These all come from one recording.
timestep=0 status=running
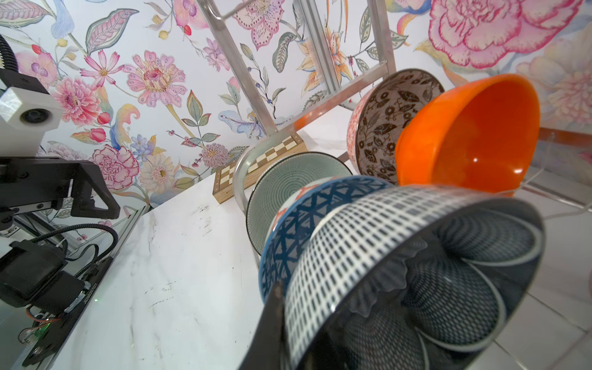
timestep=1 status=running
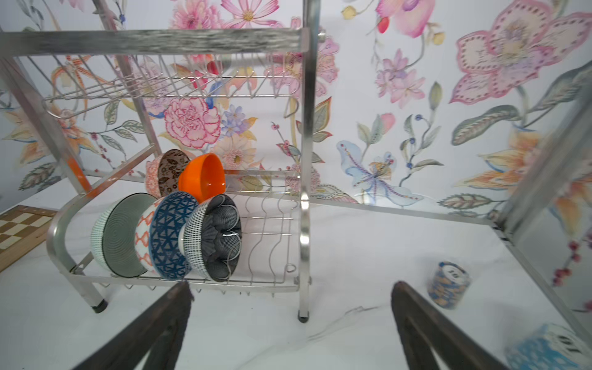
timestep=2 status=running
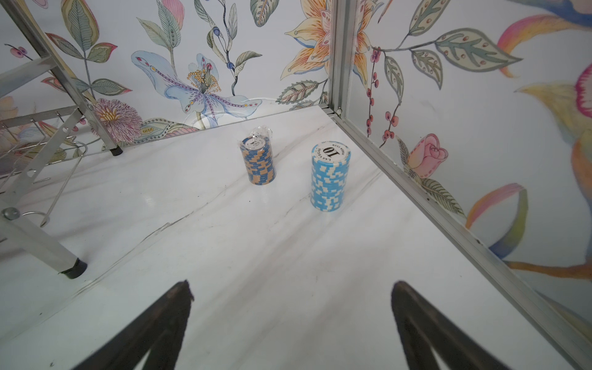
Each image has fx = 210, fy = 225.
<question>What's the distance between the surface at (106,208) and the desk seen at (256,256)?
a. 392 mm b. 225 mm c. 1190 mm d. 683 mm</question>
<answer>b</answer>
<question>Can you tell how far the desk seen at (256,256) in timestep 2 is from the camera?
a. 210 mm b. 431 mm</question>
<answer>a</answer>
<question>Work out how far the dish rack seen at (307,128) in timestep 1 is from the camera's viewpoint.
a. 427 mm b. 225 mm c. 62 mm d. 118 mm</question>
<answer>b</answer>
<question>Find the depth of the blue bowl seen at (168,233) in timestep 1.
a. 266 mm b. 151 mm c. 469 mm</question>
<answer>a</answer>
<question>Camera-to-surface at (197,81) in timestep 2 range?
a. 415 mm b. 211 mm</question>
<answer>a</answer>
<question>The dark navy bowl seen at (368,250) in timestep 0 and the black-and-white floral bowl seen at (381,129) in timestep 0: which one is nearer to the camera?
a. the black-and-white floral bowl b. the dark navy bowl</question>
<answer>b</answer>
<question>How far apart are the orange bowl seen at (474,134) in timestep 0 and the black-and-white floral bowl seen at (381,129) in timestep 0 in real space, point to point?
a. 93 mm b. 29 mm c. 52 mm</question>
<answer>a</answer>
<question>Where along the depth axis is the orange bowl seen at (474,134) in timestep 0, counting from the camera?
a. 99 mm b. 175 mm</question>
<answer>b</answer>
